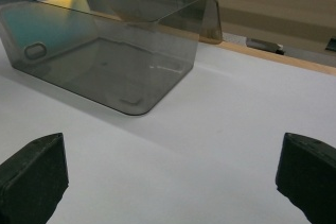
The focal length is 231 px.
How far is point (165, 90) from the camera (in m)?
0.278
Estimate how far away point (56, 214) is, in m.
0.163
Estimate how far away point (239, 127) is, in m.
0.245
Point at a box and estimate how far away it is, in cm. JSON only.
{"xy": [102, 58], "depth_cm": 22.3}
